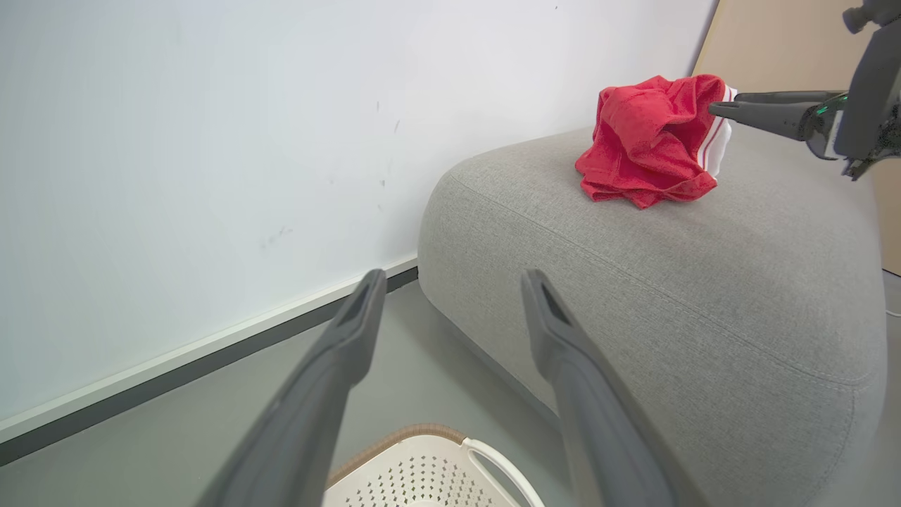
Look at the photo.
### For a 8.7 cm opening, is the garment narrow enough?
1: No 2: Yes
1

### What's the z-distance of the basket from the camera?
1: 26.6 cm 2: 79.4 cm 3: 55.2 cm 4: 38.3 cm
4

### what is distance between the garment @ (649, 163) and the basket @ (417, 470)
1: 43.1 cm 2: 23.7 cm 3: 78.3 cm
1

